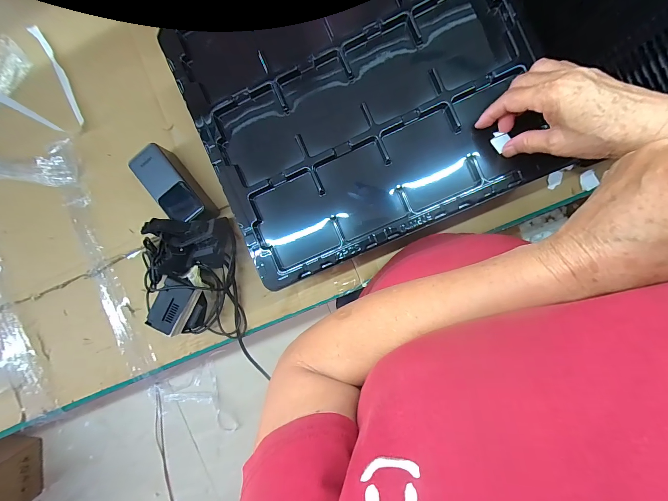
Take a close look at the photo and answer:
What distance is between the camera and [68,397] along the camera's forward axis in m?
0.541

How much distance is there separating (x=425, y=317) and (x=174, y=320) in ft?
1.183

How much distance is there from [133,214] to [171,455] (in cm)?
134.8

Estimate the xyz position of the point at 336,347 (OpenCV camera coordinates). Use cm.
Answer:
(0.2, 7.2, 22.0)

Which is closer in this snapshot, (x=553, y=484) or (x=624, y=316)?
(x=553, y=484)

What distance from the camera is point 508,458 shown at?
116mm

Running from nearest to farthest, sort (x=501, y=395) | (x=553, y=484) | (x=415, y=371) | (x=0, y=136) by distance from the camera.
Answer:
(x=553, y=484), (x=501, y=395), (x=415, y=371), (x=0, y=136)

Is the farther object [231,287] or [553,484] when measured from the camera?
[231,287]

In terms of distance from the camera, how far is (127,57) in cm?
46.8

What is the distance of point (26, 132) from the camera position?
555mm

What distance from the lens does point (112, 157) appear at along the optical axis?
0.478 m

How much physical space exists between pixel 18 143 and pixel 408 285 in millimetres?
740

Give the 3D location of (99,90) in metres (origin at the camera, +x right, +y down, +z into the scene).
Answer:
(-0.377, -0.257, 0.474)

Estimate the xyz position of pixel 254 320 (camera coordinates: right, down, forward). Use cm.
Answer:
(-13.0, 11.4, 48.3)

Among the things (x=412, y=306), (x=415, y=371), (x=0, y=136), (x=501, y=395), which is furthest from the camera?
(x=0, y=136)

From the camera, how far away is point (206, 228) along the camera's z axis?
16.15 inches

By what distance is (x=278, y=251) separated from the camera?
1.163 feet

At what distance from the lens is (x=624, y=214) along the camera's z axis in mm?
157

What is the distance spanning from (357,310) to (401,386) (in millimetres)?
74

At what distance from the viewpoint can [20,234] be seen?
0.526 meters

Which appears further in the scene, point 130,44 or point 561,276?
point 130,44

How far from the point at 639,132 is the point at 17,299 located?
0.816 m

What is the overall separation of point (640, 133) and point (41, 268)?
2.671ft
